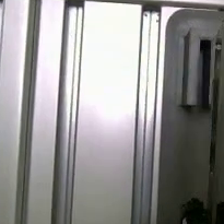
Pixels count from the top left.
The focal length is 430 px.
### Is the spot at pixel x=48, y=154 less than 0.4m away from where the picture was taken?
yes

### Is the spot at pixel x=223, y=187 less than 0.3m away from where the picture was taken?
yes

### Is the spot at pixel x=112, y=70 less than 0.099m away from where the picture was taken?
no

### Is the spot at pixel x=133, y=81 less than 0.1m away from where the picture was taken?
no

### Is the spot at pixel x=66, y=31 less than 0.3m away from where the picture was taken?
yes

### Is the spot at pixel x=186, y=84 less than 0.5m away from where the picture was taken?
yes

